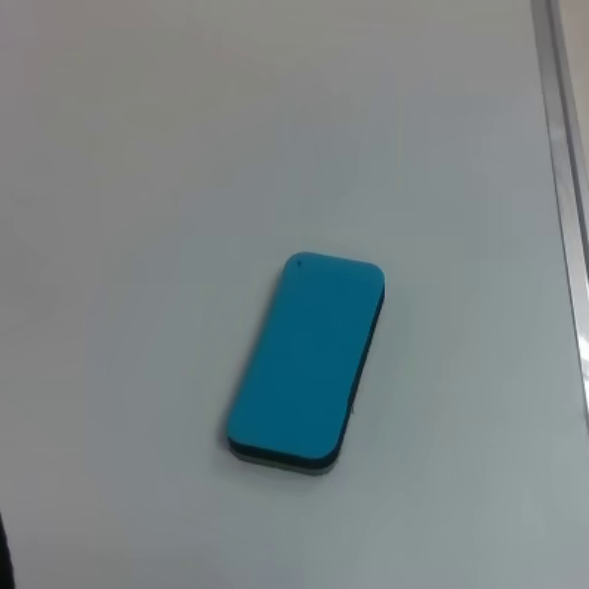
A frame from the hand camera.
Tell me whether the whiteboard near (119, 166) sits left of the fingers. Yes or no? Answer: Yes
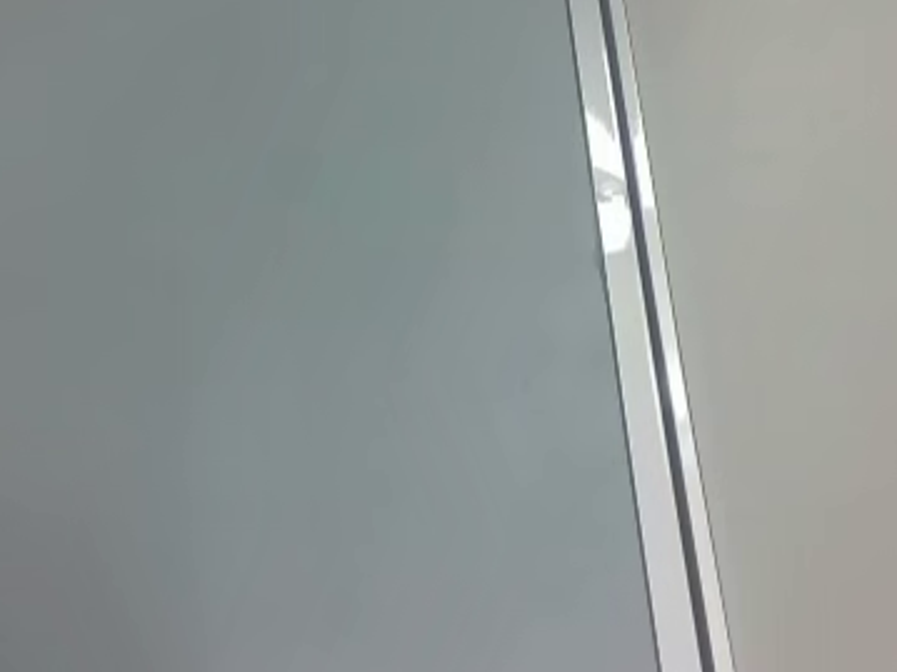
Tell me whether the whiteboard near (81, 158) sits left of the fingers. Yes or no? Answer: Yes
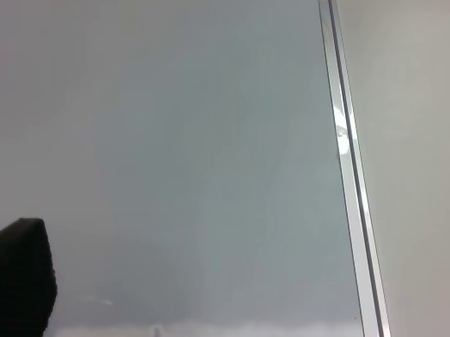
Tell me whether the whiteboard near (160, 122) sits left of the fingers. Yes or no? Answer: Yes
